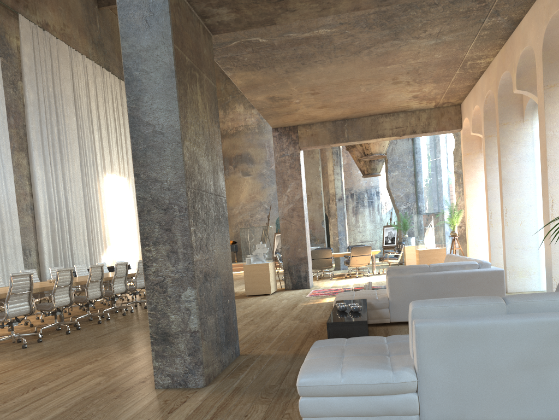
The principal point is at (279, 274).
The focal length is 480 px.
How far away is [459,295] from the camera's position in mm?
5767

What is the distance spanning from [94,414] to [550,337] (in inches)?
119

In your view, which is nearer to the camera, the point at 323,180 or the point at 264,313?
the point at 264,313

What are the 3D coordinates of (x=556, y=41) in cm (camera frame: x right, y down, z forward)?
(335, -282, 579)

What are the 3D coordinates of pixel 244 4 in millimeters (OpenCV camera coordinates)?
(-312, -2399, 4256)

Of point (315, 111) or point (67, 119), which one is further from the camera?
point (67, 119)

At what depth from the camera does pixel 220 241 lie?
4.62m

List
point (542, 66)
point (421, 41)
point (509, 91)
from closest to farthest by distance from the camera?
1. point (542, 66)
2. point (421, 41)
3. point (509, 91)

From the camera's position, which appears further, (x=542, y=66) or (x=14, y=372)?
(x=542, y=66)

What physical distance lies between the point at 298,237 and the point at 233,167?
14.9 metres

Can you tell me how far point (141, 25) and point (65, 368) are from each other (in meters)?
3.43

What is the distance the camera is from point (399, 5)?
18.9 feet

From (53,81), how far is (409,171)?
12.5 m

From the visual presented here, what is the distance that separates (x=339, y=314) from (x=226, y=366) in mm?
1235

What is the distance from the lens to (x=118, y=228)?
63.8ft

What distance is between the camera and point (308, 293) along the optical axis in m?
10.5

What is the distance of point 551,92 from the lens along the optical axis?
588cm

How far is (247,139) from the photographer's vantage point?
82.2ft

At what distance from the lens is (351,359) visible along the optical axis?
3.00m

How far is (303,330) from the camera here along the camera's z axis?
612cm

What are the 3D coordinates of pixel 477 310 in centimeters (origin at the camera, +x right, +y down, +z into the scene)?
(112, 20, 273)

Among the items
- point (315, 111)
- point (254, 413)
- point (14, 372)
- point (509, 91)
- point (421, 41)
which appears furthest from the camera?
point (315, 111)

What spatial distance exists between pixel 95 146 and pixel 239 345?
1534 cm
